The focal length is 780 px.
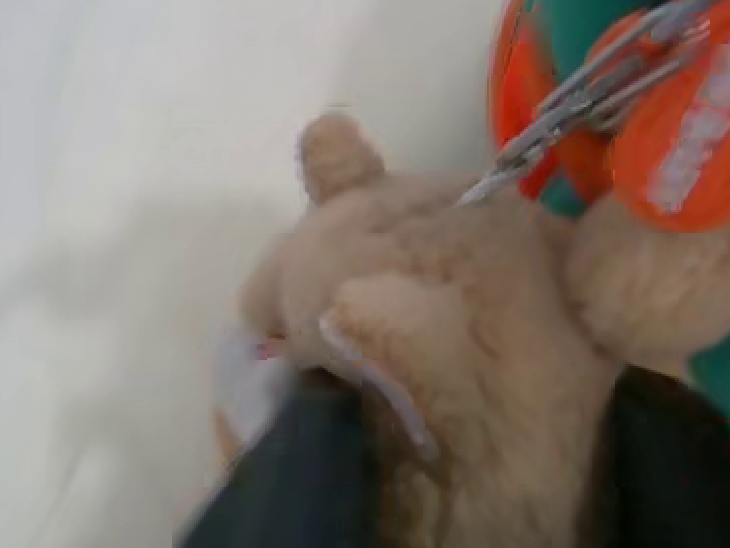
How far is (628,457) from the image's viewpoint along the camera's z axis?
7.2cm

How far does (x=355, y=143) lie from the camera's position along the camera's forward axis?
10.9cm

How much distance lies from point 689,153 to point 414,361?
1.26 inches

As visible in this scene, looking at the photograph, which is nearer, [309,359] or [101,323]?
[309,359]

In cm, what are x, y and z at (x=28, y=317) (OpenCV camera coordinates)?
(-8.4, 1.1, 20.1)

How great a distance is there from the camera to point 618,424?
7.6 cm

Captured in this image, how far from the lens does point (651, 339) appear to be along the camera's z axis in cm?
7.9

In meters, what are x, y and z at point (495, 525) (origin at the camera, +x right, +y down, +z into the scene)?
(0.013, 0.025, 0.075)

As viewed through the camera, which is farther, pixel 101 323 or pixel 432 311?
pixel 101 323

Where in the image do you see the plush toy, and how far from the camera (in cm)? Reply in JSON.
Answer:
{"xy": [467, 509], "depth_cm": 7.5}

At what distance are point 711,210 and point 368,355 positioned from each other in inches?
1.36

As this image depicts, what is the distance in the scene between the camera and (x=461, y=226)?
0.282 feet

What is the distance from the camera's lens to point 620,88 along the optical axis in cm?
7.9

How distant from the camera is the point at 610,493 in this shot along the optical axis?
0.076 m

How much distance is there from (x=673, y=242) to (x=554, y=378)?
0.71 inches

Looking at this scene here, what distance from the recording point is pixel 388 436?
0.077 m

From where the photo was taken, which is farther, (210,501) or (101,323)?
(101,323)

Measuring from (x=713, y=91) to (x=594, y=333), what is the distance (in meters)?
0.027
